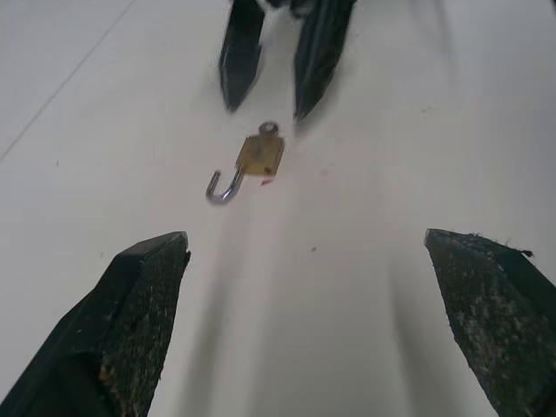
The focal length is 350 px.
The distance separating the padlock at [262, 155] and pixel [468, 349] is roughly 0.146 m.
The distance separating pixel [518, 351] and pixel [361, 314] is roughly 0.080 m.
The distance separating pixel [288, 243] and pixel [376, 382] is roughly 0.071 m.
The distance separating pixel [476, 249] and pixel [95, 45] is roughly 0.409 m.
Looking at the padlock at [262, 155] and pixel [95, 45], what sits nearer the lens is the padlock at [262, 155].
Comparing pixel [376, 382] and pixel [518, 351], the smaller distance from the camera belongs to pixel [518, 351].
